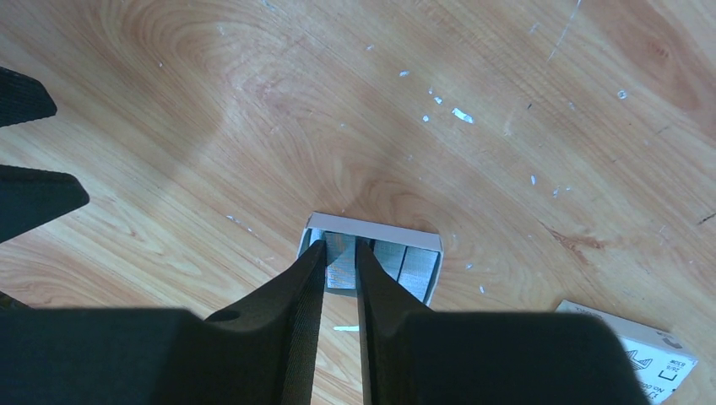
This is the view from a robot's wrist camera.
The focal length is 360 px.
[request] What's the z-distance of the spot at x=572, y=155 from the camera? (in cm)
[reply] roughly 13.5 centimetres
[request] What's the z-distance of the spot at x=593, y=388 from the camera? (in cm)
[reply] roughly 3.0 centimetres
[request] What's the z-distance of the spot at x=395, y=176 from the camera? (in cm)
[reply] roughly 14.4 centimetres
